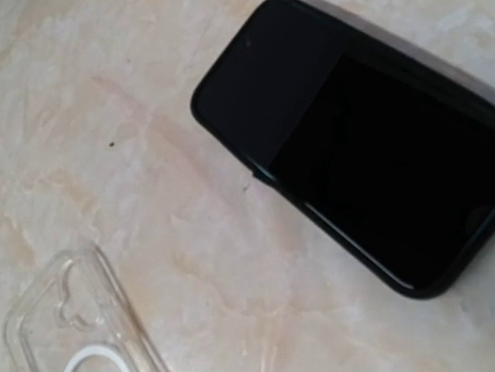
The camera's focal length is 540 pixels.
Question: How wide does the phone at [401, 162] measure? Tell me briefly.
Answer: roughly 0.075 metres

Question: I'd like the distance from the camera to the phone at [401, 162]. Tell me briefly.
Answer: 0.198 metres, roughly.

